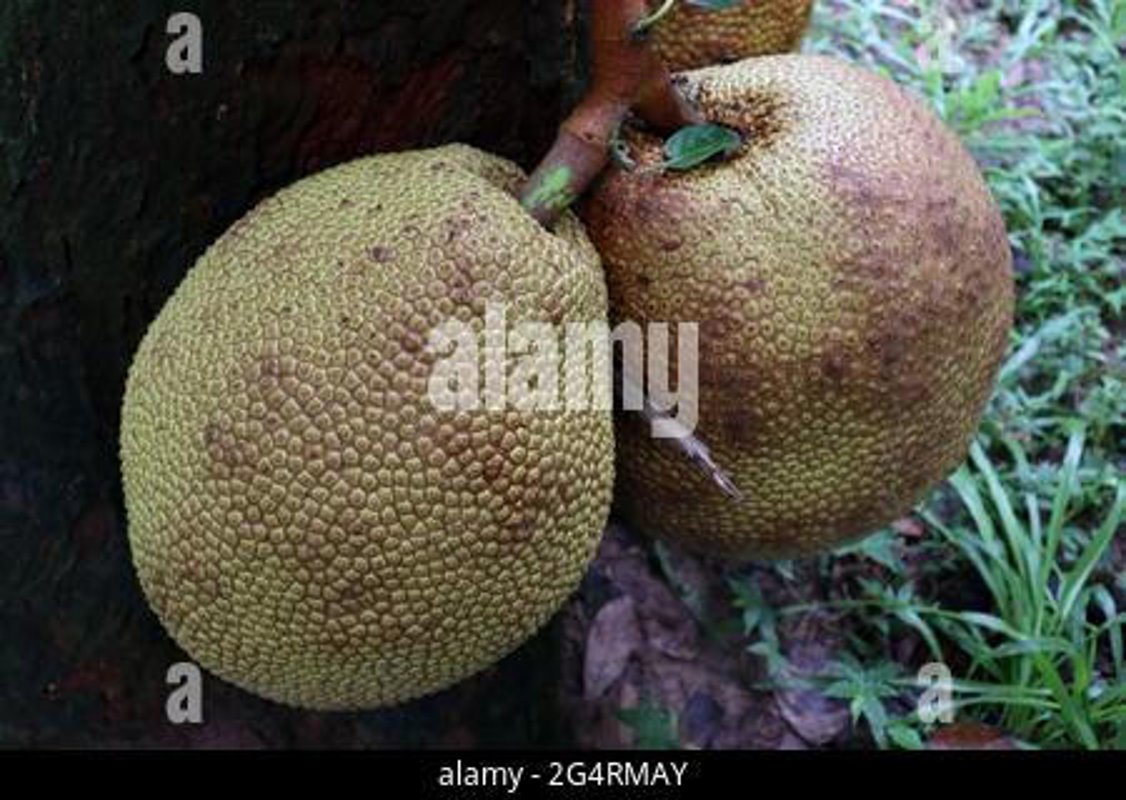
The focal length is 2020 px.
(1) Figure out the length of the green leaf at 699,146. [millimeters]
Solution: 46
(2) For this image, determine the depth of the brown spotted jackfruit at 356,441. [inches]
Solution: 43.6
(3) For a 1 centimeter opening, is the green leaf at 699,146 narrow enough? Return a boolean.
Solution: false
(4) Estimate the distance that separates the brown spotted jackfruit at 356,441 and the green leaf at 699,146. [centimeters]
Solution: 29.4
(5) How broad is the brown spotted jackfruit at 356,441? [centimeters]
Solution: 27.7
